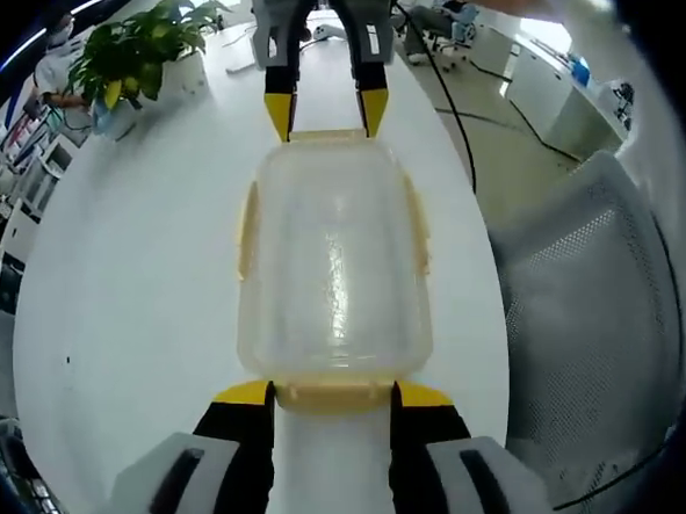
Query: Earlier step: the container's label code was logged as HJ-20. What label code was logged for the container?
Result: The logged label code was HJ-20.
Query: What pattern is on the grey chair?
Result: It has a pattern of many small holes.
Query: Compare the depth of point [428, 165] and the far-end latch at [326, 134]. Which is farther?
Result: I'd go with point [428, 165].
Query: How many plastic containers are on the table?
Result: There is one plastic container on the table.
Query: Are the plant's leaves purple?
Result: No, they're green.
Query: How far do you reckon the near-end yellow latch at [333, 392] is from point [193, 181]?
Result: It's about 0.312 m.
